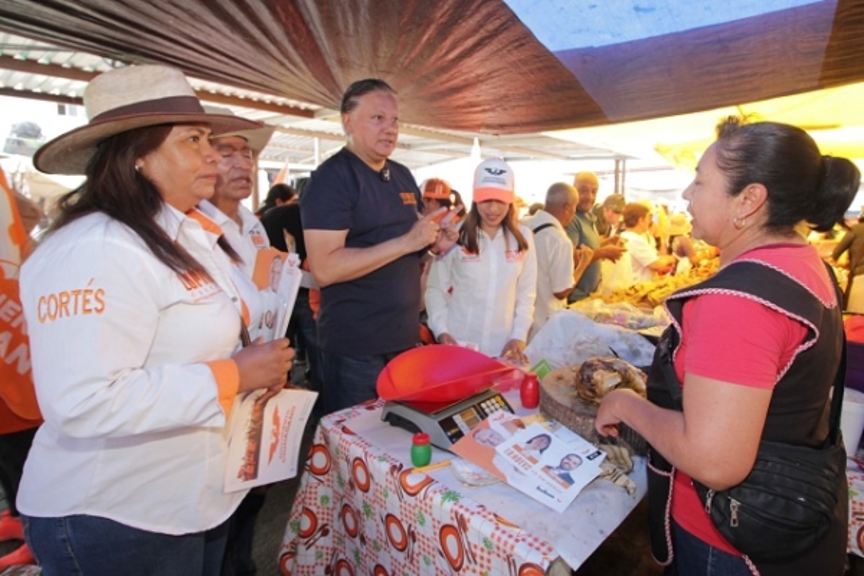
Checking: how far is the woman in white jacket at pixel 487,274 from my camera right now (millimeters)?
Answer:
That's 2134 millimeters.
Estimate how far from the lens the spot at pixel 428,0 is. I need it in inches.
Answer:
Close to 67.8 inches.
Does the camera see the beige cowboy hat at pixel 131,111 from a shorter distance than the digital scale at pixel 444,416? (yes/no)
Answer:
yes
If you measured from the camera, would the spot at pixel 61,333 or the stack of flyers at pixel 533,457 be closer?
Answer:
The spot at pixel 61,333, by the look of it.
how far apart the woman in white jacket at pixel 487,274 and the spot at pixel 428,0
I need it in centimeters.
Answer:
approx 93.6 centimeters
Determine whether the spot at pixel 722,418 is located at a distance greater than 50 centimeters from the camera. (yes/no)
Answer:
yes
